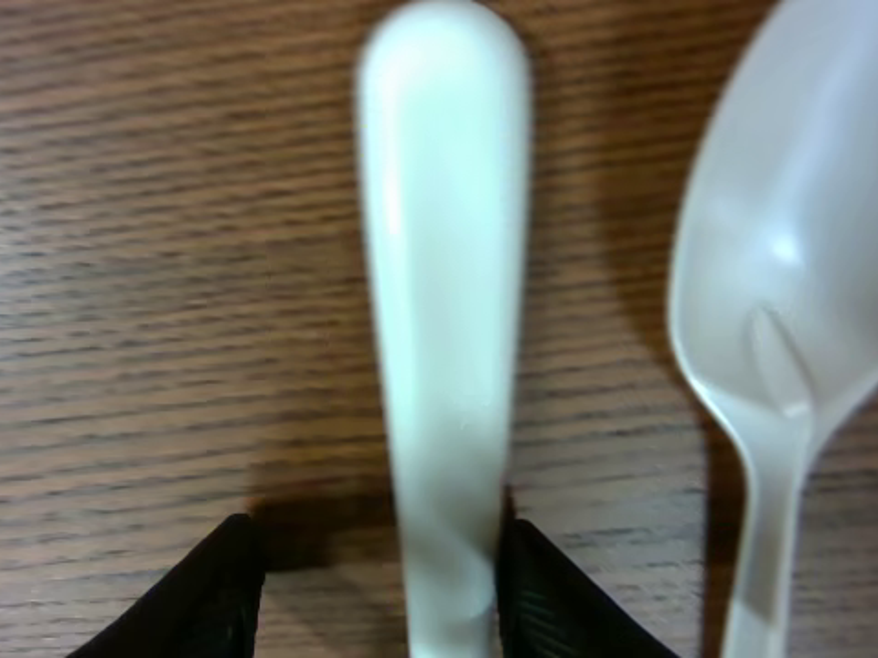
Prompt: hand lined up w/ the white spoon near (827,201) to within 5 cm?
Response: No

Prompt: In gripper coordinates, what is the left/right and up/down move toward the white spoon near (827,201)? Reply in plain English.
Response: In the gripper's own frame, pointing the fingers straight at the white spoon near (827,201) calls for a shift of 6.2 cm right and 5.3 cm up.

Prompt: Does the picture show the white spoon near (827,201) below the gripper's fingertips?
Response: No.

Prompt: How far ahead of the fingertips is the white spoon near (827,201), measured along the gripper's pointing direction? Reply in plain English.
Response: Counting only the direction the gripper points, the white spoon near (827,201) is ahead of the jaw tips by 0.9 cm.

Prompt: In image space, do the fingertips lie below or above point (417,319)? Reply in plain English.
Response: In the picture, the fingertips are below point (417,319).

